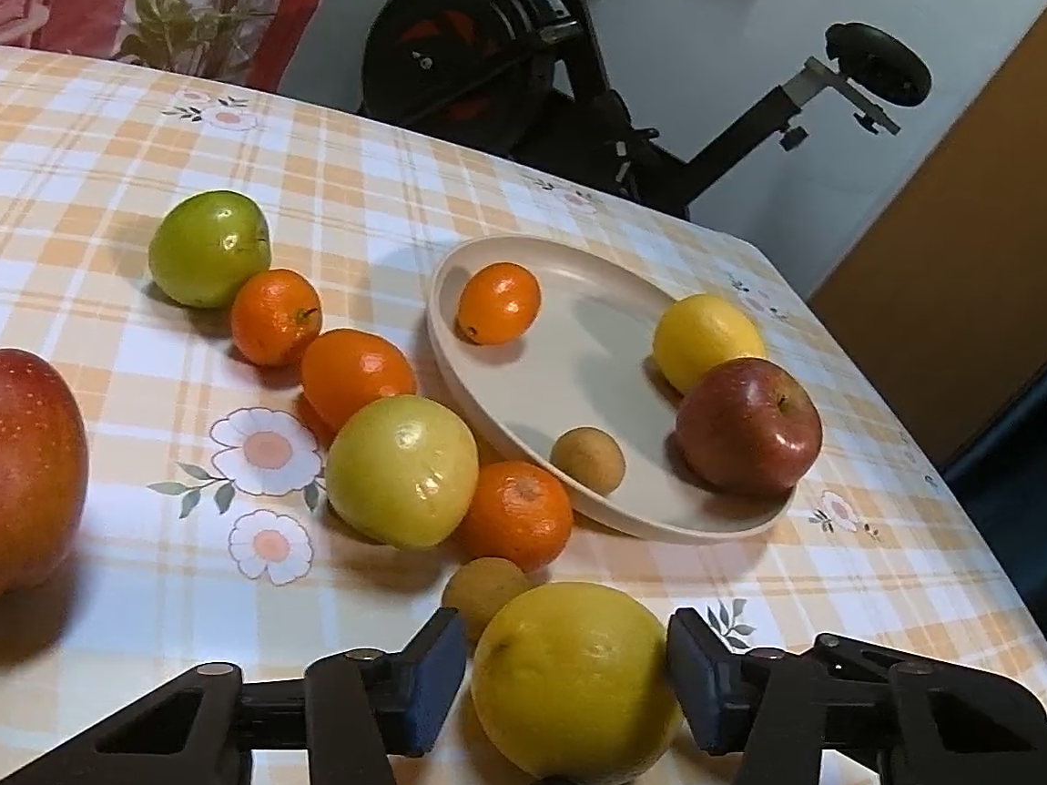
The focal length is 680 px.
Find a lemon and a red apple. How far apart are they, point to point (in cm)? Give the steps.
Lemon: pixel (569, 683), depth ≈ 14.1 cm
Red apple: pixel (747, 428), depth ≈ 27.6 cm
Difference across the image ≈ 9.7 cm
Depth difference = 27.6 − 14.1 = 13.5 cm
Total distance = √(difference across the image² + depth difference²) = √(9.7² + 13.5²) = 16.6 cm
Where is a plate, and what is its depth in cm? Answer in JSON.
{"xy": [579, 367], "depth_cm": 32.7}
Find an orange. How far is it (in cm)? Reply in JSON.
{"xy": [519, 519], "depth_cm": 21.0}
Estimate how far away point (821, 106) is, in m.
1.208
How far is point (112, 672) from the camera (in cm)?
13.9
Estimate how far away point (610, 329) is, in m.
0.363
